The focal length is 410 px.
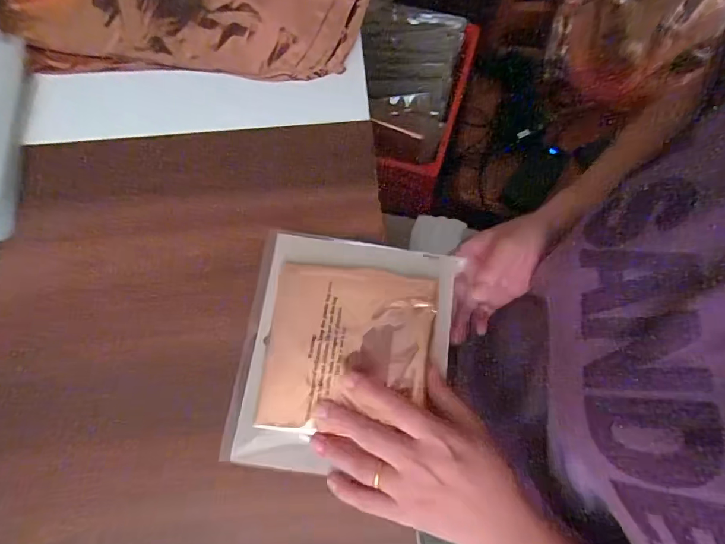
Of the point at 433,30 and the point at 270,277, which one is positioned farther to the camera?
the point at 433,30

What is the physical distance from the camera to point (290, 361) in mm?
341

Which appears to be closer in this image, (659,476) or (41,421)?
(659,476)

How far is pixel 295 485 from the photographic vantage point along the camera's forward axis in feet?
1.076

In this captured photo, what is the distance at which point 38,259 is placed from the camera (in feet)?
1.222

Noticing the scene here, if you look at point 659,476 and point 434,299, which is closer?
point 659,476

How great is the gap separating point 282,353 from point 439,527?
172 mm

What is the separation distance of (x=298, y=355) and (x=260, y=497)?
113 mm

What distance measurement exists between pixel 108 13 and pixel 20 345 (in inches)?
15.72

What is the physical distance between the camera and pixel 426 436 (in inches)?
11.31

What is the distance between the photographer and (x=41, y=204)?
389mm

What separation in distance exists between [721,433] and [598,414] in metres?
0.055

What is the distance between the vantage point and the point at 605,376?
0.754 feet

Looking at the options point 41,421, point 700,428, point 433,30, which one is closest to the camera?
point 700,428

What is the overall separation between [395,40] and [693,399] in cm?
74.2

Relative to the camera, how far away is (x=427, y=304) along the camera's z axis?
13.94 inches

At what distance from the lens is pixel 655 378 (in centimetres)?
20.9

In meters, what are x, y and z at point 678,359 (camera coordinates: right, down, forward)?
(0.157, 0.044, 0.203)

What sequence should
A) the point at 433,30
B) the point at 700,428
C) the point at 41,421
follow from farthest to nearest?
1. the point at 433,30
2. the point at 41,421
3. the point at 700,428

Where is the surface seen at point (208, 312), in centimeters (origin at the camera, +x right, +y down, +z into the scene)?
(-13.5, 3.5, 35.8)

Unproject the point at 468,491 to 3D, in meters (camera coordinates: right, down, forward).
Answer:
(0.071, 0.146, 0.272)

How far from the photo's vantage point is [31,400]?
0.335 meters

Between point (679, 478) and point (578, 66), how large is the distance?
84.0 centimetres
